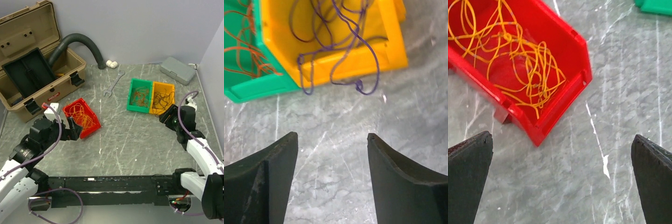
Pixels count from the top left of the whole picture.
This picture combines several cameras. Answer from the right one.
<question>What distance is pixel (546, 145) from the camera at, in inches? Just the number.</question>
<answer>12.2</answer>
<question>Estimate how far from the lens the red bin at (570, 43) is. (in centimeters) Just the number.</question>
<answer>27.4</answer>
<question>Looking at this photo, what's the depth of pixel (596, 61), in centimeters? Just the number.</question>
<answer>36.1</answer>
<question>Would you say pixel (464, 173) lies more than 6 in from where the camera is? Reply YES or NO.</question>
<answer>NO</answer>
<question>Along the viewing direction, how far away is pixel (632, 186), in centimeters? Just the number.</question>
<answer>33.7</answer>
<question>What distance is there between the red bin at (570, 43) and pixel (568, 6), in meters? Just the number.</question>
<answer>0.125</answer>
